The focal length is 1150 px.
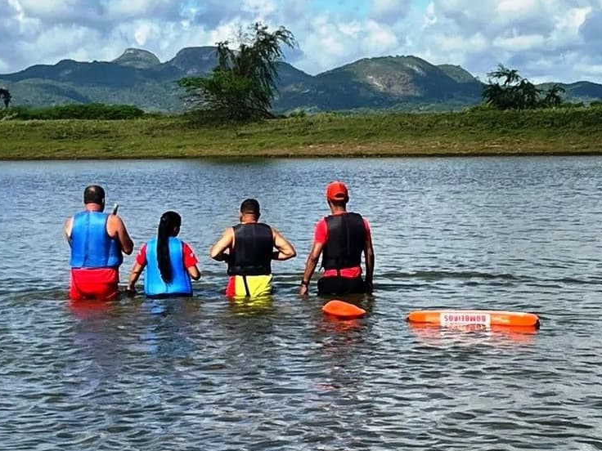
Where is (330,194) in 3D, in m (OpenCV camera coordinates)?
(0.53, -0.56, 20.50)

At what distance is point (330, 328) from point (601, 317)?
4.59 m

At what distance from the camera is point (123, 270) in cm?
2651

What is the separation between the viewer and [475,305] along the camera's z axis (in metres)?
20.8

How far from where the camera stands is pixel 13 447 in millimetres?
11969

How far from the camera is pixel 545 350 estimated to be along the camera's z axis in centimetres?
1646

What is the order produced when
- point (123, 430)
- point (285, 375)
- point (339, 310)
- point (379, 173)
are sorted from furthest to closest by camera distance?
point (379, 173)
point (339, 310)
point (285, 375)
point (123, 430)

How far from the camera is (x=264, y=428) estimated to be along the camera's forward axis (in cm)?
1258

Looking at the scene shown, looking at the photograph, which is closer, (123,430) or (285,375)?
(123,430)

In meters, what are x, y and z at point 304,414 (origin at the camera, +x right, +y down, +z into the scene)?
(0.04, 2.17, 13.15)

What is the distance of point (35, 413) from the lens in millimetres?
13303

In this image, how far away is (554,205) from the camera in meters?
42.9

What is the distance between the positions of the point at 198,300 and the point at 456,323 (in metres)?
5.42

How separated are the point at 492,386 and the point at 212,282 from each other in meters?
10.4

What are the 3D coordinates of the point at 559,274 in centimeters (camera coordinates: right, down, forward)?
(547, 105, 2451)

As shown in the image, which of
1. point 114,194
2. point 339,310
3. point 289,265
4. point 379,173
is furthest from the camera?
point 379,173

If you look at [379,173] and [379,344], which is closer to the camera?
[379,344]

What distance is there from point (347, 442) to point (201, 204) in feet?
113

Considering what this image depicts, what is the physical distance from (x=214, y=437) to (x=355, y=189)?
42.0m

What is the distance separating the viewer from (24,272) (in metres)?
26.3

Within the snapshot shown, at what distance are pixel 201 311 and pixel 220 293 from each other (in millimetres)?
2085

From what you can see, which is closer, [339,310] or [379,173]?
[339,310]

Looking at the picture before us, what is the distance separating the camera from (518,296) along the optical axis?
856 inches
